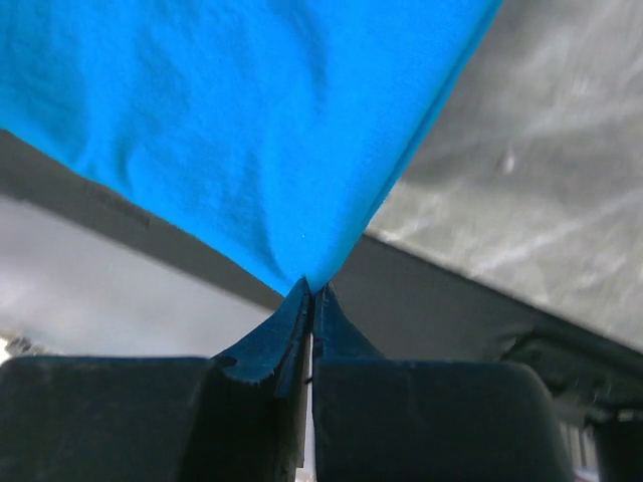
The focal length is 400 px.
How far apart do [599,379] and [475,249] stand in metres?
0.122

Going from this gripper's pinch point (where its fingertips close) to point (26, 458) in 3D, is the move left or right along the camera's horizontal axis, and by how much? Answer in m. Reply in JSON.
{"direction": "left", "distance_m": 0.017}

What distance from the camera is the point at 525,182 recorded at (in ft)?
0.590

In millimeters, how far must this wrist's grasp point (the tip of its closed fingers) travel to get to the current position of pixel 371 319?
144

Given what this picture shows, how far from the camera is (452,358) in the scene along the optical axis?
0.282 metres

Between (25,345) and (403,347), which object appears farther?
(25,345)

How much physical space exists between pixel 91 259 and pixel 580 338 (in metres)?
0.398

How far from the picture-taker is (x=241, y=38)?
5.84 inches

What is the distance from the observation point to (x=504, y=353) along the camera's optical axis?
0.848 feet

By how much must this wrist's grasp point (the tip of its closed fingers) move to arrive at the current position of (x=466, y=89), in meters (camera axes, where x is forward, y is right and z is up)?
(0.013, 0.062, 0.080)

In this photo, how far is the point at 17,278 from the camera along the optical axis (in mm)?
466

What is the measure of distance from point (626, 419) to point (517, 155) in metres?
0.183

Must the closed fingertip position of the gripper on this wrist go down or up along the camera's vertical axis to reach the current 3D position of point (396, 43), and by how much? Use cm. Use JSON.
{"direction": "up", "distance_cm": 8.3}

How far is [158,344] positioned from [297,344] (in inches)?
16.70

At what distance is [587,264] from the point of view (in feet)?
0.647

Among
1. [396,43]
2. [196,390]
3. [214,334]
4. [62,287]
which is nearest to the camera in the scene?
[196,390]

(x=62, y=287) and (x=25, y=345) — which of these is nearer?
(x=62, y=287)

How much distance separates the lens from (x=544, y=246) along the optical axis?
199mm

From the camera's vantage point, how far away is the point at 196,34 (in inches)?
5.99

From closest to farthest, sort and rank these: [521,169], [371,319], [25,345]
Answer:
1. [521,169]
2. [371,319]
3. [25,345]

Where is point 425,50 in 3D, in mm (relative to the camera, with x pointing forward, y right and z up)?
(127, 31, 61)

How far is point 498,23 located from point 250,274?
21.9 centimetres

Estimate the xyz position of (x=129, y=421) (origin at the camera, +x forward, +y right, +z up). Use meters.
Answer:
(0.031, -0.016, -0.014)

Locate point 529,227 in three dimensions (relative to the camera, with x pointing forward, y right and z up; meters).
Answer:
(0.194, 0.099, 0.006)

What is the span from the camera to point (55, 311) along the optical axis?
49.9 centimetres

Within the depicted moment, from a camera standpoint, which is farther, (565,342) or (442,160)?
(565,342)

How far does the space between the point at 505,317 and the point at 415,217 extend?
0.089m
